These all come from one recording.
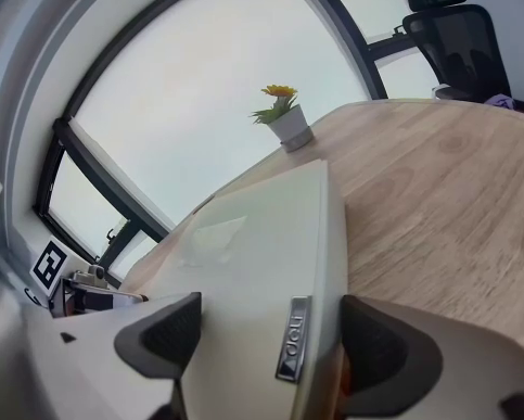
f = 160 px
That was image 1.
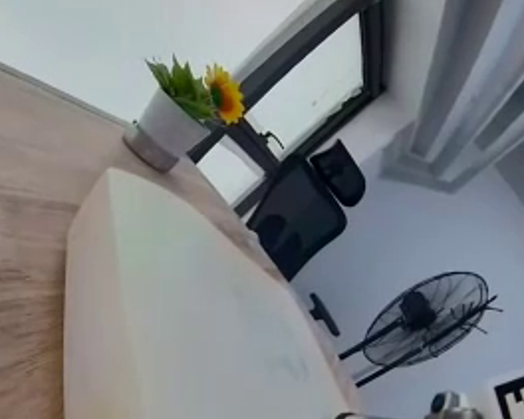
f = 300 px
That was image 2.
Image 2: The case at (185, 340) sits 9 centimeters from the camera.
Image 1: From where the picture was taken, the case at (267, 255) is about 10 centimeters away.
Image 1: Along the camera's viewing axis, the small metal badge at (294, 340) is 5 centimeters out.
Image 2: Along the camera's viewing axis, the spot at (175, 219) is 15 centimeters out.
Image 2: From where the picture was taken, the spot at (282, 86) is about 149 centimeters away.
